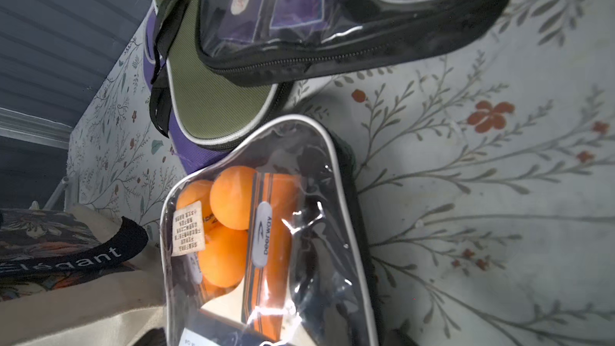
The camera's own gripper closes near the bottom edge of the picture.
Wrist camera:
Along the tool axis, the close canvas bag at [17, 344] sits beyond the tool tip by 3.9 cm.
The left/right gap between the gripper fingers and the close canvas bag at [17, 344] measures 15.9 cm to the left.
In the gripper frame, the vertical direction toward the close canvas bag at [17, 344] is down.
